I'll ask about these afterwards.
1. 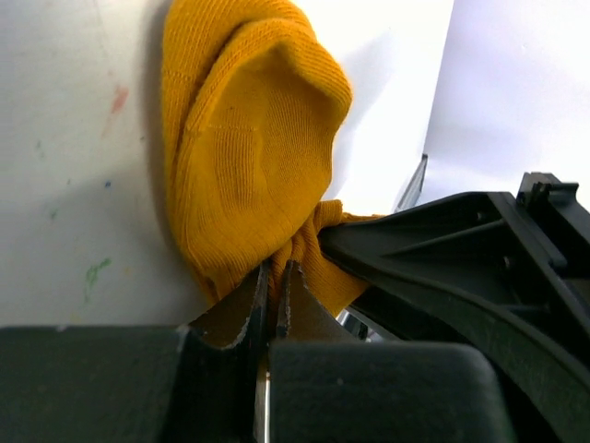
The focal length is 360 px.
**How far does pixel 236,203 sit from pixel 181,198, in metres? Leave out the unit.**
0.025

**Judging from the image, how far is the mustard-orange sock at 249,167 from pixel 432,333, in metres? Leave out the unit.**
0.086

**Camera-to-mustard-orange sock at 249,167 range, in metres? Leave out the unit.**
0.113

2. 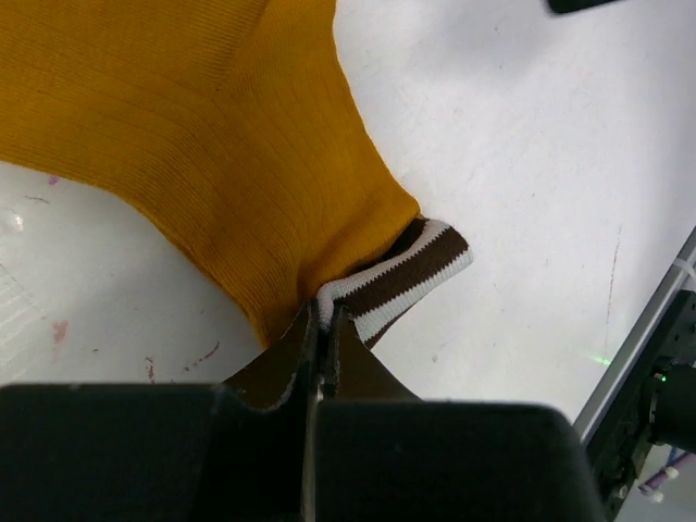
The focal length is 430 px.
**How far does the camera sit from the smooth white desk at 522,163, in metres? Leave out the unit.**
0.227

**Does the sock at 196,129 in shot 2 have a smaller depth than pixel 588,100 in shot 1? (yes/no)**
Yes.

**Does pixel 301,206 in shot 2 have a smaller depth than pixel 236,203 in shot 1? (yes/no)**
No.

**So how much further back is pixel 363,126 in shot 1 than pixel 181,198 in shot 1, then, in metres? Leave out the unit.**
0.148

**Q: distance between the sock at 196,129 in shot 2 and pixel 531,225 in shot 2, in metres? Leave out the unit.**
0.187

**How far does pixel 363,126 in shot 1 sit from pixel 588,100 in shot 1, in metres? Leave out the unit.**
0.404

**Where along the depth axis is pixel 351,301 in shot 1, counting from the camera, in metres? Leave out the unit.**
0.156

